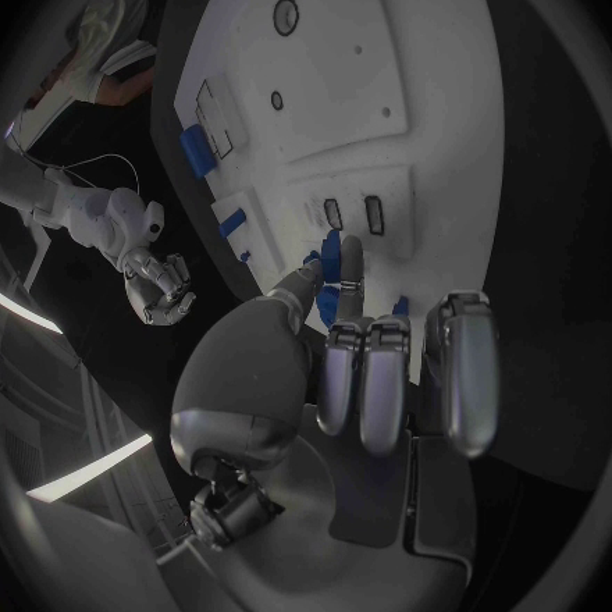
hey which is further back, pixel (x=241, y=271) or pixel (x=238, y=285)
pixel (x=238, y=285)

Camera-wise, pixel (x=252, y=219) or pixel (x=448, y=238), which is closer?
pixel (x=448, y=238)

What margin of depth does pixel (x=177, y=212) have over pixel (x=170, y=178)?
10.7 cm

How much distance separates the camera from pixel (x=239, y=248)?
32.3 cm

What distance is there between pixel (x=448, y=238) and pixel (x=170, y=178)?
73.4 cm

